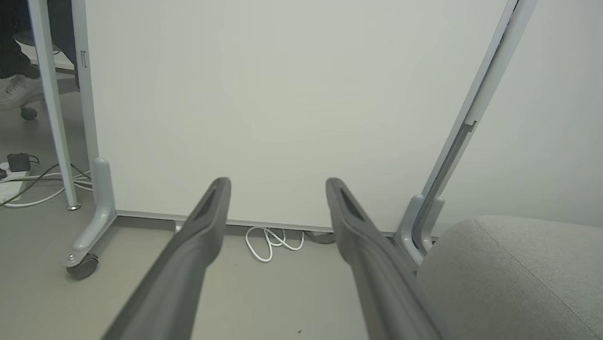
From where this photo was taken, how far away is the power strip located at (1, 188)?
75.8 cm
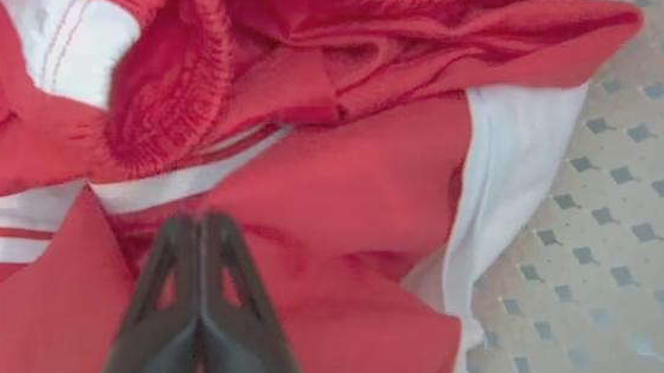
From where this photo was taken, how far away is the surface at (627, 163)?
16.1 cm
